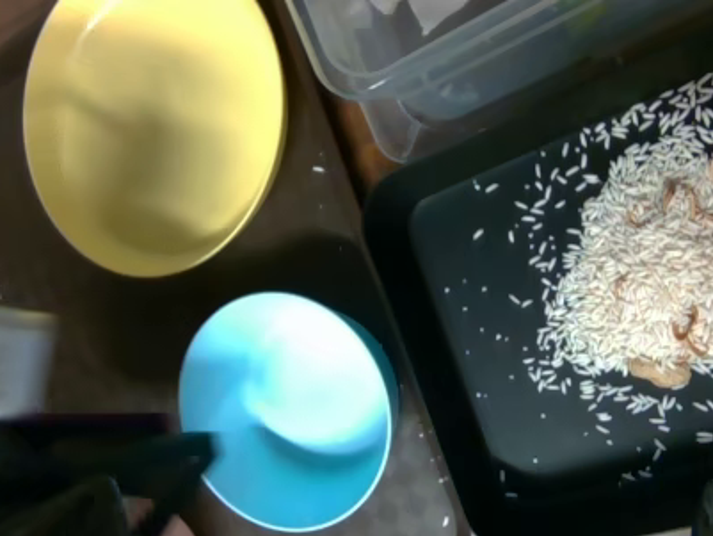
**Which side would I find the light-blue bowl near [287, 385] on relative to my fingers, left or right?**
left

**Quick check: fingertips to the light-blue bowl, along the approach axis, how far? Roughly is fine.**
21 cm

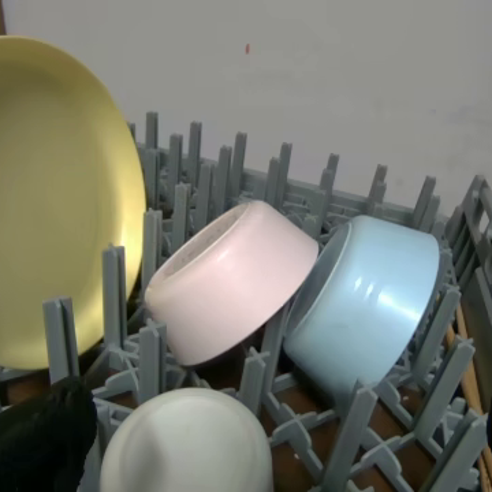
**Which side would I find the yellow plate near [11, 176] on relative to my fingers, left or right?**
left

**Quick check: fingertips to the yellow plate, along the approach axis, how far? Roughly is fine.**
17 cm

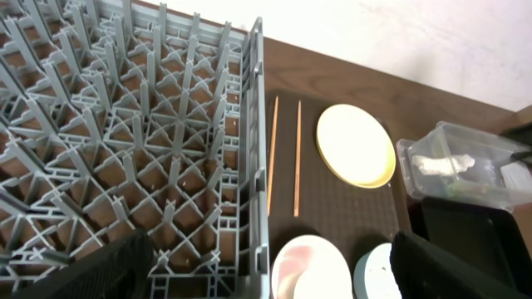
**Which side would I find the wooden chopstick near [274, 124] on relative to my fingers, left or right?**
right

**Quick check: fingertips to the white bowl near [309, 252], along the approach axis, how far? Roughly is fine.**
22 cm

